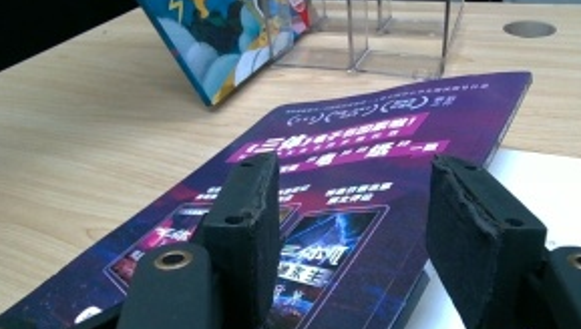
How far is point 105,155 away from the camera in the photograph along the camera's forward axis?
33.8 centimetres

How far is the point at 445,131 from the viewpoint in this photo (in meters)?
0.202

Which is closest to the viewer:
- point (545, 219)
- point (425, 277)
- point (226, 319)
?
point (226, 319)

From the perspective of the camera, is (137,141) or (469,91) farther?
(137,141)

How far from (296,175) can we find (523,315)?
16.1cm

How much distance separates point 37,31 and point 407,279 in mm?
1370

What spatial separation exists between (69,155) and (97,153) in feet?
0.076

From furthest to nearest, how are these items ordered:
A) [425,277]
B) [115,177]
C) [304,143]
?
[115,177] > [304,143] > [425,277]

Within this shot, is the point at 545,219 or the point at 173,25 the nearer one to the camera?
the point at 545,219

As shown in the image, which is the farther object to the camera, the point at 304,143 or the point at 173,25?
the point at 173,25

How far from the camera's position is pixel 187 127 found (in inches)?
13.99

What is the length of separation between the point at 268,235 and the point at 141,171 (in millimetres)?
246

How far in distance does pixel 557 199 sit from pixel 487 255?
0.135 metres

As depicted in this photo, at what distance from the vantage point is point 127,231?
24.8 cm

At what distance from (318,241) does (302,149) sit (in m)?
0.095

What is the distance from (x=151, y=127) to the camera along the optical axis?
364 mm

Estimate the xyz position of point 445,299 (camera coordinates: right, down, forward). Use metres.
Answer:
(0.055, 0.048, 0.149)

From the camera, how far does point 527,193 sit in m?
0.186

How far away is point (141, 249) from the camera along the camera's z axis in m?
0.229

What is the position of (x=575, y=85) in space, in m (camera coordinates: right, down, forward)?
(0.224, -0.062, 0.329)

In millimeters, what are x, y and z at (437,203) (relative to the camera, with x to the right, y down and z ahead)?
(33, 9, 96)

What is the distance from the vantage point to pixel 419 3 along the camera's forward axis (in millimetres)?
536

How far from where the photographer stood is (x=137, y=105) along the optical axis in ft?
1.321
